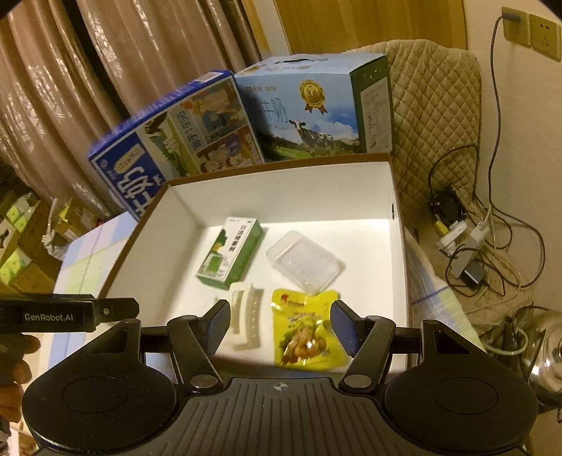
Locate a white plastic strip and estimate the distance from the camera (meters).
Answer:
(245, 321), 0.320 meters

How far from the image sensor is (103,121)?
1101 millimetres

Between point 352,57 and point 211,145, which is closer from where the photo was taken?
point 352,57

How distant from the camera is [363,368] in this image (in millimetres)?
63

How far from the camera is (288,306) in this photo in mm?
316

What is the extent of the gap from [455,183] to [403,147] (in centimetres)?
26.2

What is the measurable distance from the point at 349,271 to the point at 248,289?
0.437ft

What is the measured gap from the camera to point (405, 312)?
18.2cm

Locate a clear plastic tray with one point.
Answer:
(303, 261)

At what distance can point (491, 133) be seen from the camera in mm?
513

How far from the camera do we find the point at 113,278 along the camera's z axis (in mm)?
294

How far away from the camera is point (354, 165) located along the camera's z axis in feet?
1.005

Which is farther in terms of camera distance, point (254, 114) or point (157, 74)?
point (157, 74)

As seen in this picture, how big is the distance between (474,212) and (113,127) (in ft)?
5.538

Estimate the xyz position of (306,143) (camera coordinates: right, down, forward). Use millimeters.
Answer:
(46, -175, 443)

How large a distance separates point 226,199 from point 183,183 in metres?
0.075

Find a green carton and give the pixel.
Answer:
(230,254)

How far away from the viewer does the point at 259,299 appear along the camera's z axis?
34.7cm

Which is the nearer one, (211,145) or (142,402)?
(142,402)

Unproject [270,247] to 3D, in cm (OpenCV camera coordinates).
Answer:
(-1.6, 0.7, 39.9)

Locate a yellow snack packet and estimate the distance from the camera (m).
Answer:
(303, 332), 0.283 m
